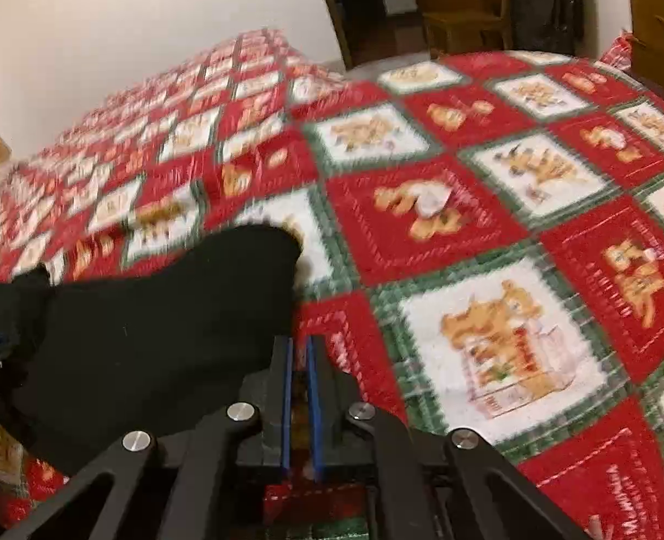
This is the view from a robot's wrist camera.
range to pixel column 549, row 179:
183 mm
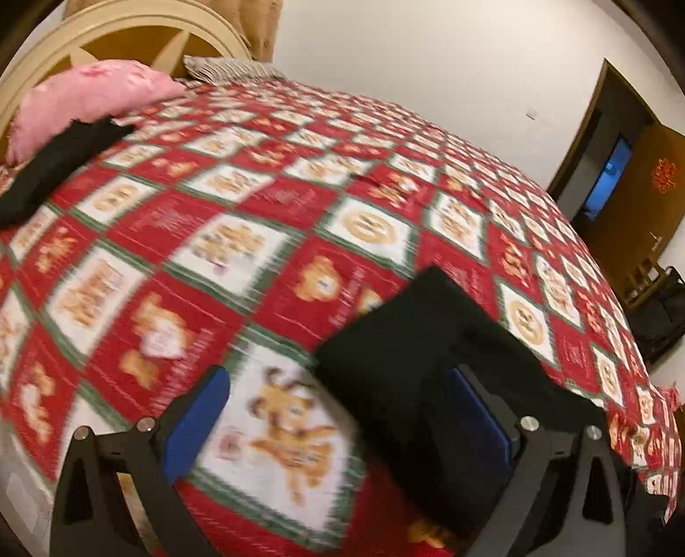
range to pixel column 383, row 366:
126 mm
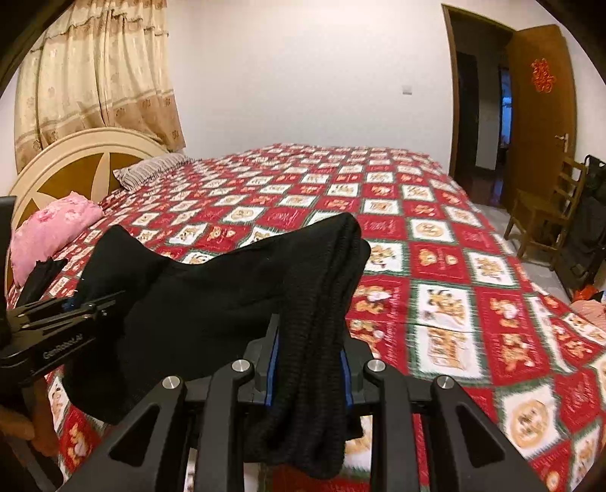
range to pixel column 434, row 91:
1408 mm
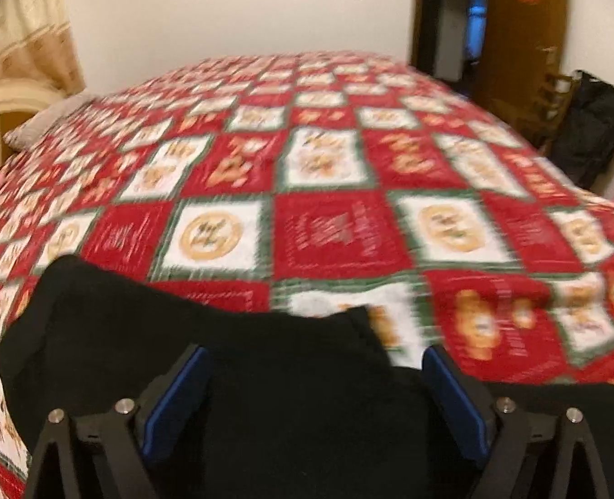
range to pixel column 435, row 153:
296 mm
